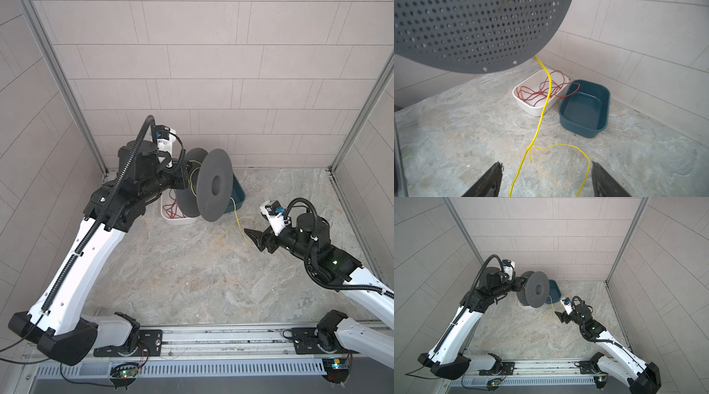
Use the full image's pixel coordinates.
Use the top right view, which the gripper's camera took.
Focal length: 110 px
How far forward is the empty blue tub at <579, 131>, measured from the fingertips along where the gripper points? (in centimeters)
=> 23.0
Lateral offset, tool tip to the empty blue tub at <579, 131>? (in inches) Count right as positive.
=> +4.6
